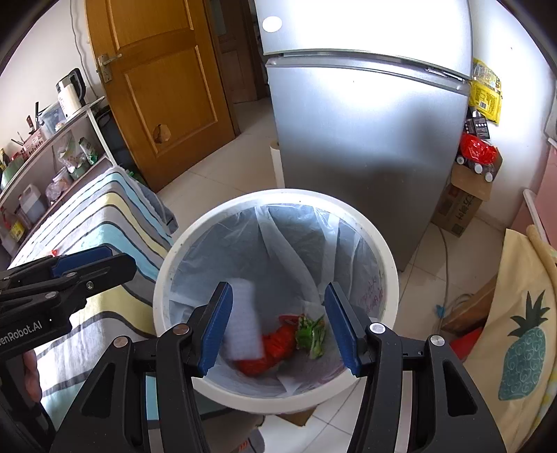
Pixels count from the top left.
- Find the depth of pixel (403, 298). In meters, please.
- Roughly 0.581 m from the viewpoint.
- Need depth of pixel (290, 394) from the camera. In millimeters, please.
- Maybe 129 mm.
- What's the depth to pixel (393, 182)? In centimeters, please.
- Looks like 43.3 cm.
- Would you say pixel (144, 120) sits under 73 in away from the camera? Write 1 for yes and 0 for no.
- 1
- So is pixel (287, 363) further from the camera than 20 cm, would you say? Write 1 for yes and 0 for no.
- 1
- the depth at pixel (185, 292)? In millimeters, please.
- It's about 226 mm away.
